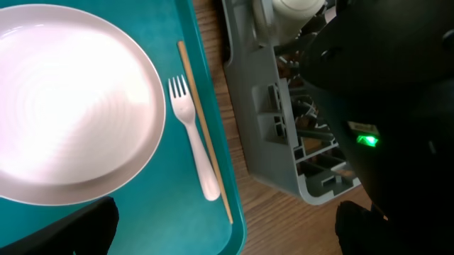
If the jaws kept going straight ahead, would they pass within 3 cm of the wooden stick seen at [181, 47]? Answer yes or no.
no
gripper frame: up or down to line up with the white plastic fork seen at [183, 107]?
It's down.
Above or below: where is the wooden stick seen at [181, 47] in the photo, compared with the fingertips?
In the photo, the wooden stick seen at [181, 47] is above the fingertips.
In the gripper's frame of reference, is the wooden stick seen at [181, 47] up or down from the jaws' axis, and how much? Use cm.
Go 3.9 cm up.
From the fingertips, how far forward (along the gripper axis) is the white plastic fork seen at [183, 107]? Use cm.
18.0 cm or so.
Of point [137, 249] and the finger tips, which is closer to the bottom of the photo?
Point [137, 249] is closer to the bottom edge than the finger tips.
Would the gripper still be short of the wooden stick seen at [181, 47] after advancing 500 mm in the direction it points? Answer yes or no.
no
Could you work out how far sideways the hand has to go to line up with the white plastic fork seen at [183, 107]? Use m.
Just about 0.051 m left.
